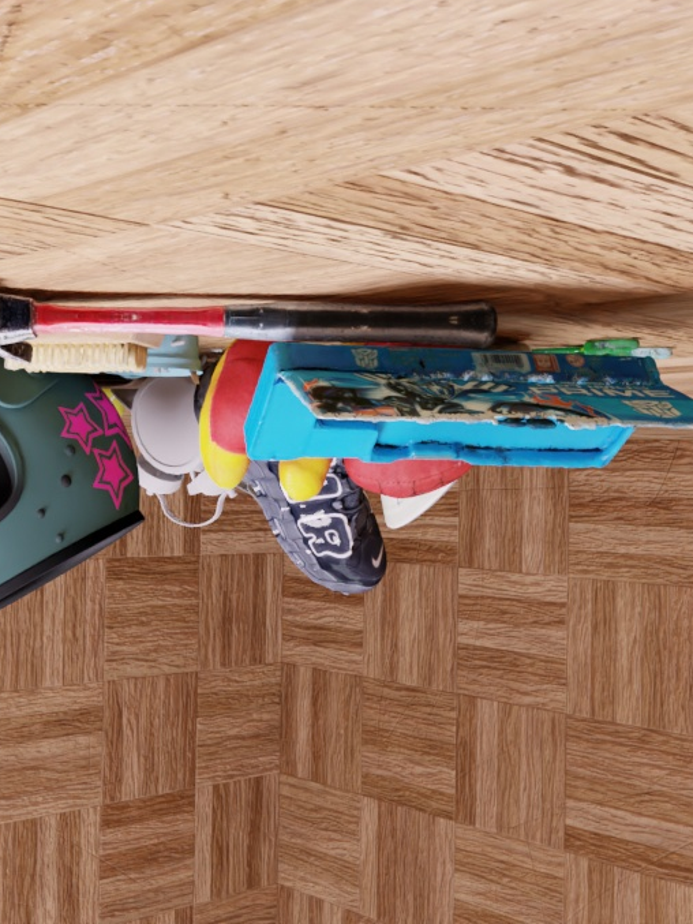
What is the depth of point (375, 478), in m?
0.84
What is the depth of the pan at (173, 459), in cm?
129.8
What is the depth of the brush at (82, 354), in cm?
87.5
